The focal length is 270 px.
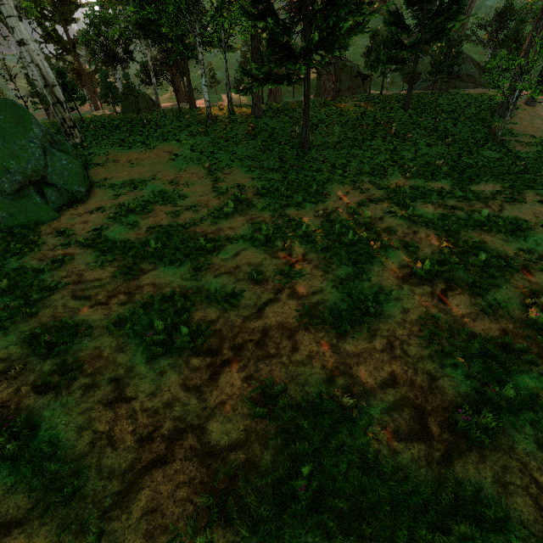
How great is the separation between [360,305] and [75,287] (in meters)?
8.18

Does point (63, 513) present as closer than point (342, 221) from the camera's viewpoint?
Yes

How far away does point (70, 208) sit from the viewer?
43.6 feet

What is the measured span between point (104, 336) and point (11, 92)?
8011 cm

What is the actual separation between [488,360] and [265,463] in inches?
187

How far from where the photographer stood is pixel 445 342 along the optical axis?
5996mm

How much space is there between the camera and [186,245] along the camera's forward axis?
10.2 m

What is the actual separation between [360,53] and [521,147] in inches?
1537

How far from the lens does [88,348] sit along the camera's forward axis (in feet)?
20.3

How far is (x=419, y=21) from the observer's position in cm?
1939

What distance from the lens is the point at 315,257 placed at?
9078 millimetres

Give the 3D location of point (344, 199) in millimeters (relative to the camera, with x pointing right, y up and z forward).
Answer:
(3507, 3466, 13125)

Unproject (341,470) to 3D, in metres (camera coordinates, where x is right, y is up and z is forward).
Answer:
(1.09, -3.10, 4.23)

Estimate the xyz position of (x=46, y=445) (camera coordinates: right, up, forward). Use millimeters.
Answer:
(-3717, -2863, 4480)

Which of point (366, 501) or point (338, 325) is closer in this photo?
point (366, 501)

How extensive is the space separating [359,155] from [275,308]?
1334 centimetres

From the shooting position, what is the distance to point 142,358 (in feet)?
19.8

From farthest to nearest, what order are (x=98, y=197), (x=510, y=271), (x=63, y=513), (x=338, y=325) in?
(x=98, y=197), (x=510, y=271), (x=338, y=325), (x=63, y=513)

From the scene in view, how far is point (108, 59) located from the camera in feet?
104

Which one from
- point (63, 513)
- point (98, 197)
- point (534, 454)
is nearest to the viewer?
point (63, 513)

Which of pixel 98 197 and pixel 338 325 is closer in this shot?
pixel 338 325

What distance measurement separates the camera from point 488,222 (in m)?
9.86

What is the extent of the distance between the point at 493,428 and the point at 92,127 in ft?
84.7
